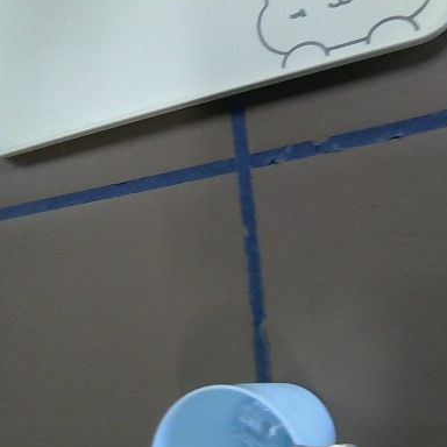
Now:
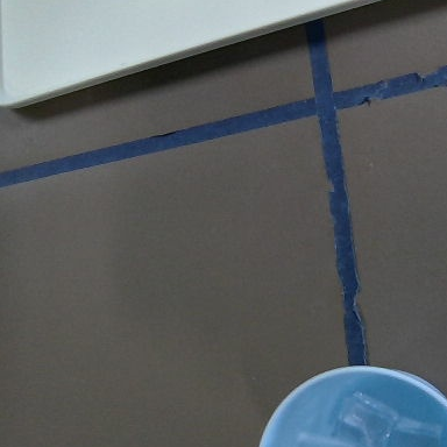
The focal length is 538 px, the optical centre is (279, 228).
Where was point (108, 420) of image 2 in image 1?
[75, 416]
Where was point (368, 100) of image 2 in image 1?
[275, 162]
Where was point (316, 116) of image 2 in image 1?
[235, 173]
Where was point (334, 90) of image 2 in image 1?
[250, 152]
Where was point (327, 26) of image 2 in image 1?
[245, 98]
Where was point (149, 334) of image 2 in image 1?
[106, 347]
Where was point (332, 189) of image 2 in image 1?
[246, 233]
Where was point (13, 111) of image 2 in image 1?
[2, 159]
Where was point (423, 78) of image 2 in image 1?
[316, 145]
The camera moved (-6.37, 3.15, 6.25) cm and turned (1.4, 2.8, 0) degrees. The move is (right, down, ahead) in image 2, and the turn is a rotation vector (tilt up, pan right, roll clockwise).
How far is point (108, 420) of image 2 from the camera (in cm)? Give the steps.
Same point in image 1: (75, 416)
Lens distortion: small
Corrected for the turn = (75, 416) rotated by (-1.4, -2.8, 0) degrees = (42, 435)
Shift in x = 42 - 108 = -66 px
Pixels from centre = 42 - 279 = -237 px
Depth = (focal length * move right - pixels from centre * move ahead) / shift = (538 * (-6.37) - (-237) * 6.25) / (-66) = (-3427.06 - (-1481.25)) / (-66) = -1945.81 / (-66) = 29.5 cm
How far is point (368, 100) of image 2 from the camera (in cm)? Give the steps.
Same point in image 1: (275, 162)
Lens distortion: small
Corrected for the turn = (275, 162) rotated by (-1.4, -2.8, 0) degrees = (249, 175)
Shift in x = 249 - 368 = -119 px
Pixels from centre = 249 - 279 = -30 px
Depth = (focal length * move right - pixels from centre * move ahead) / shift = (538 * (-6.37) - (-30) * 6.25) / (-119) = (-3427.06 - (-187.5)) / (-119) = -3239.56 / (-119) = 27.2 cm
